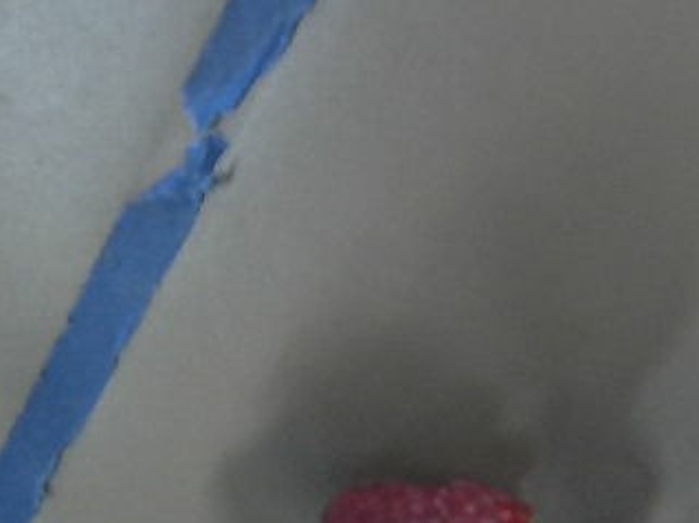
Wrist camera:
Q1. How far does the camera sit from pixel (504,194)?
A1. I'd estimate 13.3 cm.

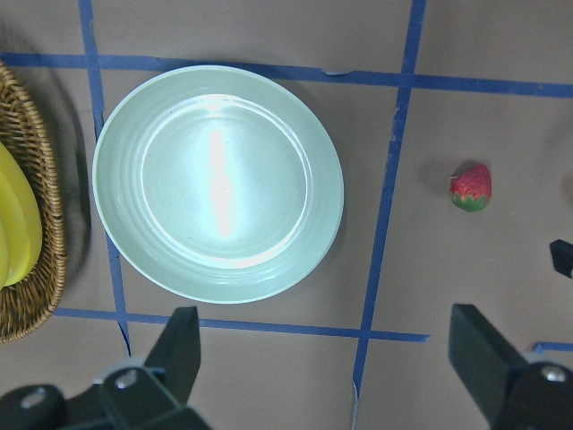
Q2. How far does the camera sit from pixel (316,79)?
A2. I'd estimate 31.5 cm.

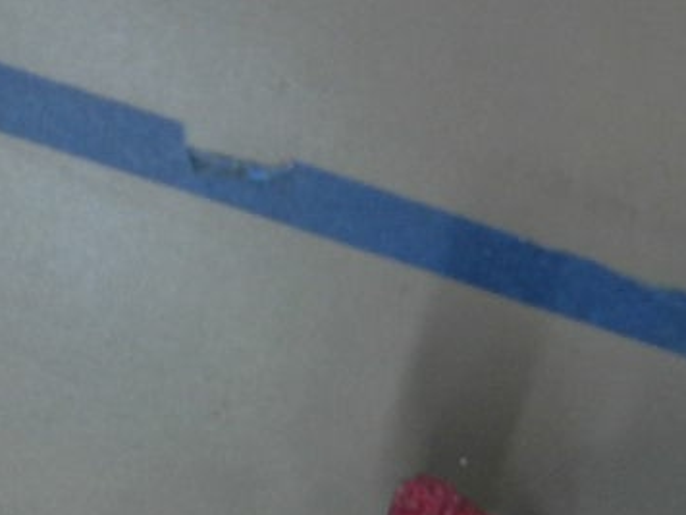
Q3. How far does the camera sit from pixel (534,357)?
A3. I'd estimate 13.7 cm.

